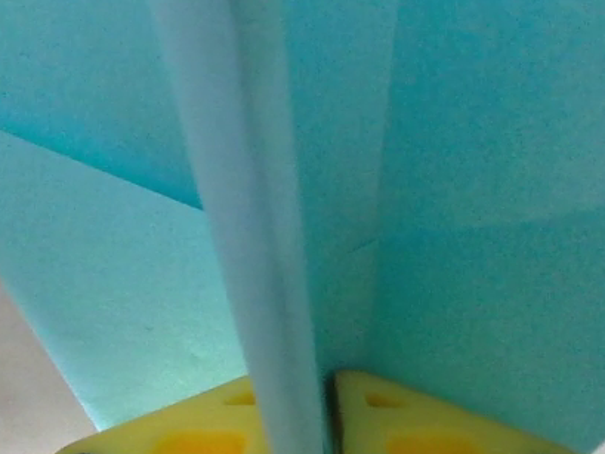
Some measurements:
Estimate depth: the surface at (413, 255). 8.7 cm
what is distance between the surface at (124, 53) and the surface at (463, 65) 4.8 cm
Please tell me the depth of the surface at (506, 172) as seen from the camera. 8.2 cm
Work out how far the surface at (323, 309) is from the camera's viewpoint. 9.0 cm
